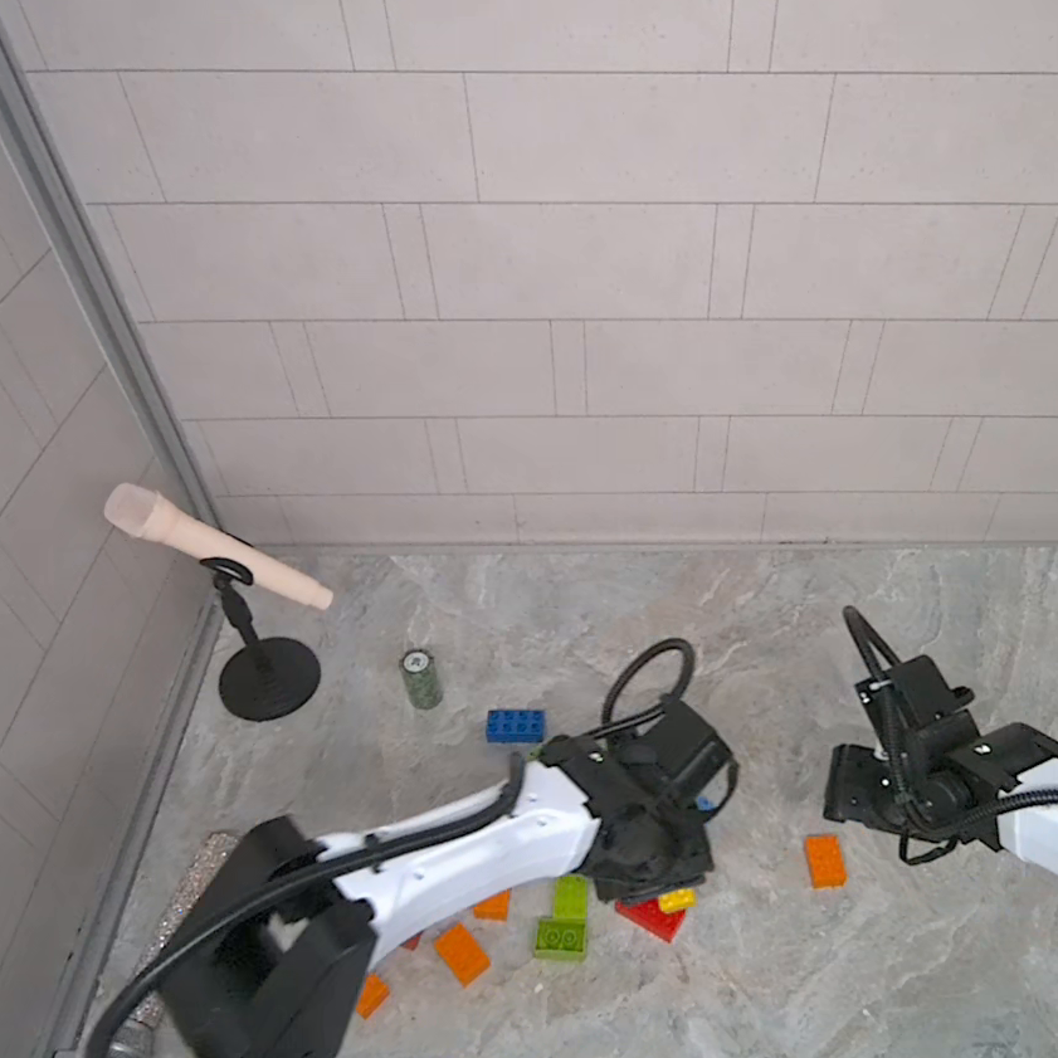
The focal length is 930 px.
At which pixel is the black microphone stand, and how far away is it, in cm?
(271, 677), 105.9 cm
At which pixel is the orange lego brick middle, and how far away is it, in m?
(464, 956), 0.862 m
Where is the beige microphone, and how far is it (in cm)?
(137, 506), 84.5 cm
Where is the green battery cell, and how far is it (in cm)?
(420, 678), 101.4 cm
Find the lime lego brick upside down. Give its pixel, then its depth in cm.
(557, 936), 86.6 cm
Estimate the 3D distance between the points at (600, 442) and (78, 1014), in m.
0.793
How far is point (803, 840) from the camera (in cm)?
95.7
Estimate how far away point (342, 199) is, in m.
0.904
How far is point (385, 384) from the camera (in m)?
1.068
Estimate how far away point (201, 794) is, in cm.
97.8
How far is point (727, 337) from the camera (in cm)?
102.1
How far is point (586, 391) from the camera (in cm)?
107.4
